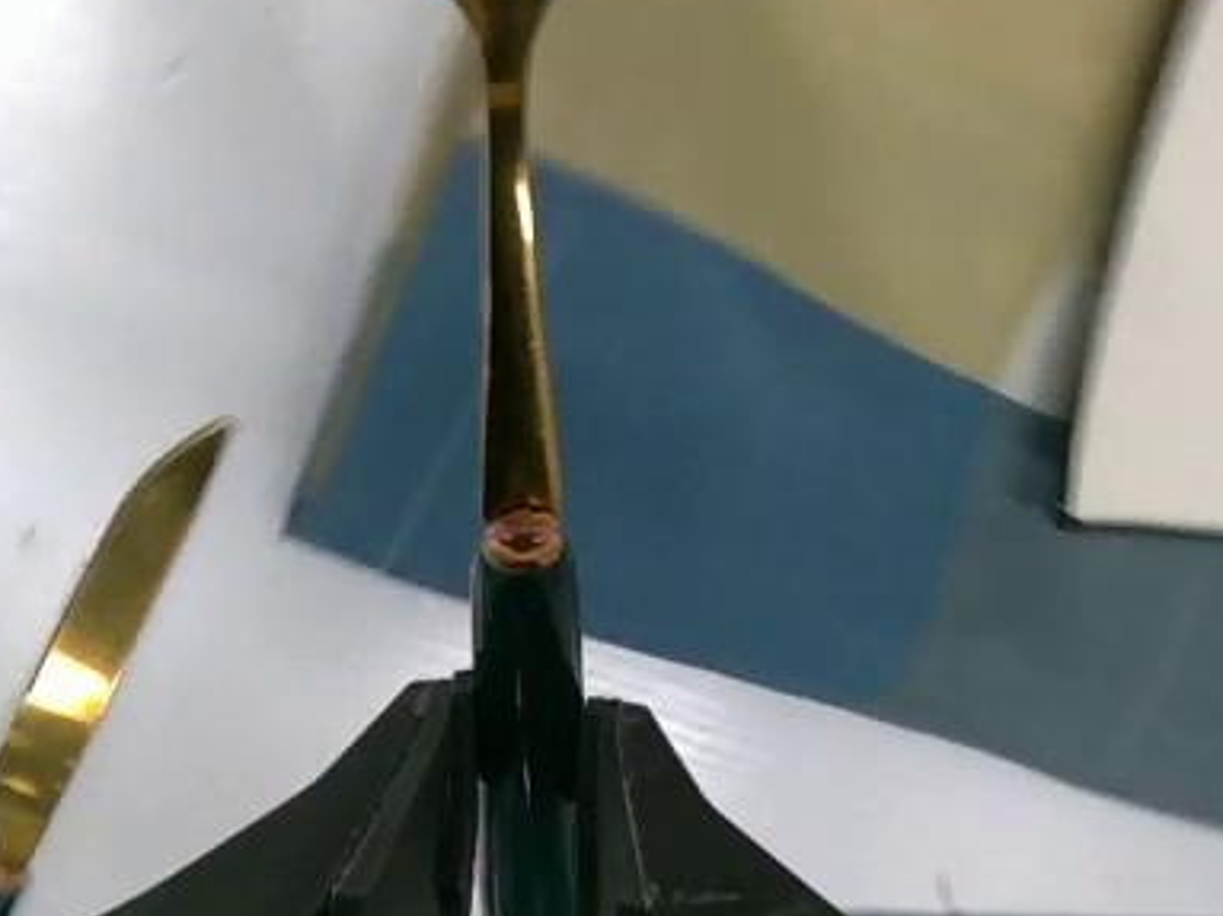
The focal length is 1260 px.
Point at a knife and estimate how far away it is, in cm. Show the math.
Pixel: (65, 703)
Edges: (45, 653), (117, 687)
Span in pixels = sqrt((117 - 45)^2 + (687 - 653)^2) = 80 px
True span ≈ 1.6 cm
Depth = focal length * true span / span in pixels = 1260 * 1.6 / 80 = 25.2 cm
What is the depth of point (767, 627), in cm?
30.1
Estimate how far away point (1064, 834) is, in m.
0.36
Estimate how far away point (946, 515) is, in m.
0.30
